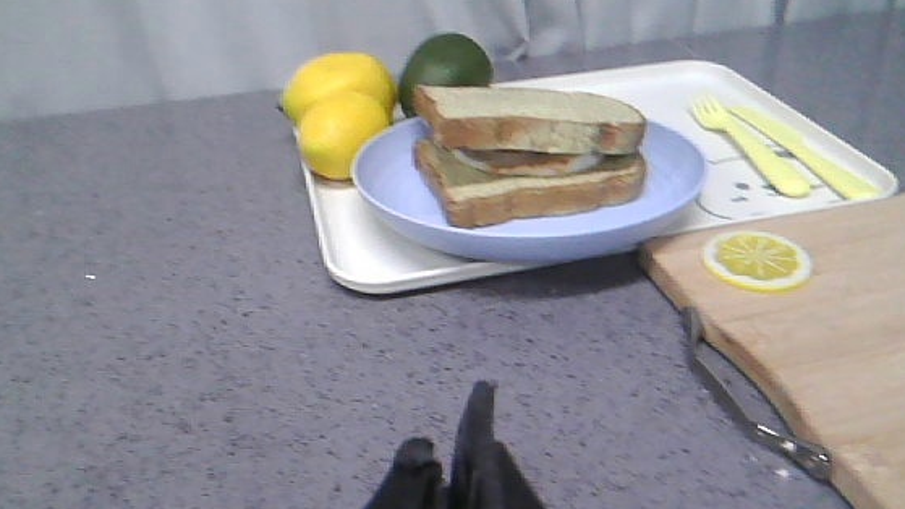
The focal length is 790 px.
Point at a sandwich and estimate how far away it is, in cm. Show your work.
Location: (504, 154)
Edges: (415, 157), (641, 157)
Size in the image = 641 - 415 = 226 px
True size ≈ 15.0 cm
Distance from the camera = focal length * true size / size in the image = 790 * 15.0 / 226 = 52.4 cm
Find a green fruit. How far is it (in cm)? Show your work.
Location: (447, 60)
Edges: (399, 85), (484, 50)
Size in the image = sqrt((484 - 399)^2 + (85 - 50)^2) = 92 px
True size ≈ 7.1 cm
Distance from the camera = focal length * true size / size in the image = 790 * 7.1 / 92 = 61.0 cm
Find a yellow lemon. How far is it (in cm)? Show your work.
Location: (342, 70)
Edges: (284, 89), (394, 81)
Size in the image = sqrt((394 - 284)^2 + (89 - 81)^2) = 110 px
True size ≈ 8.2 cm
Distance from the camera = focal length * true size / size in the image = 790 * 8.2 / 110 = 58.9 cm
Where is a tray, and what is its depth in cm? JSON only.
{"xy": [371, 260], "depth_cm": 48.5}
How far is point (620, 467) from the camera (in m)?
0.35
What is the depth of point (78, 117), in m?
0.69
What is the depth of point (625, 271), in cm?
47.1
